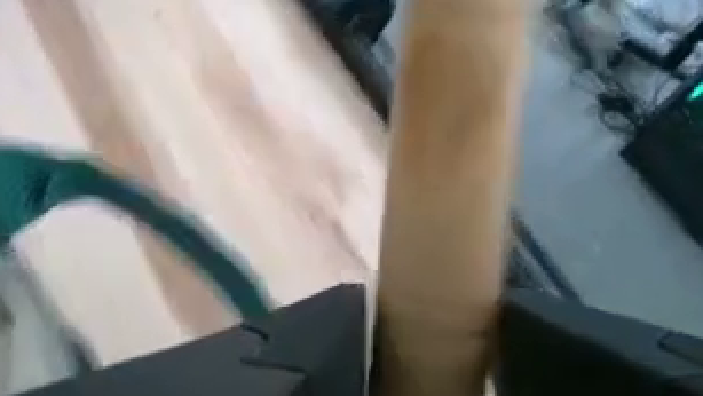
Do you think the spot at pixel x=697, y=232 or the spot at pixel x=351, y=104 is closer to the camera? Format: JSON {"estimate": "spot at pixel x=351, y=104"}
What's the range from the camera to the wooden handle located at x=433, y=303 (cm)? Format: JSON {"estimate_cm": 9.3}
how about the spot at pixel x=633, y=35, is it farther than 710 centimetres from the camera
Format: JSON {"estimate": false}
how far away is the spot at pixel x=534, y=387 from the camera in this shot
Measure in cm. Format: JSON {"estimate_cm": 8.3}
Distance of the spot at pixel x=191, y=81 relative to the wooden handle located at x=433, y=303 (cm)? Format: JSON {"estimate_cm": 40.9}
